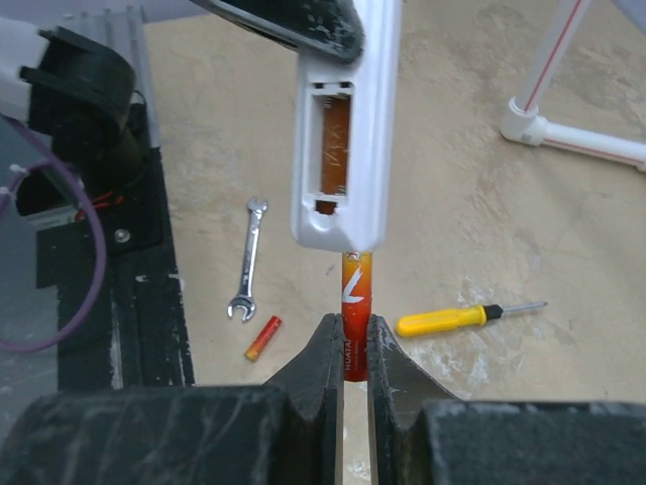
Input: Could you estimate how far the surface at (241, 285) is from the camera? I need it in cm. Roughly is fine. Leave out the unit.
Output: 42
Input: Of the surface at (531, 212) and the surface at (630, 394), which lies nearer to the camera?
Output: surface at (630, 394)
Input: What distance separates the surface at (410, 345) from the surface at (602, 274)? I need it in cm. Roughly is fine. Leave out the unit.
Output: 22
Input: Length of the straight line joining the surface at (628, 390) and the surface at (174, 46)? I need it in cm. Roughly is fine. Leave out the unit.
Output: 65
Input: Depth estimate for the surface at (410, 345), please. I need it in cm. Roughly is fine. Leave out the unit.
Output: 39
Input: Could you check which is nearer to the camera, the surface at (602, 274) or the surface at (628, 390)?
Output: surface at (628, 390)
Input: Find the distance between the surface at (241, 285) and the surface at (531, 212). I need it in cm. Roughly is fine. Leave out the unit.
Output: 31
Input: camera to the surface at (174, 46) distance pls
I need it in cm. Roughly is fine. Leave out the unit.
Output: 60
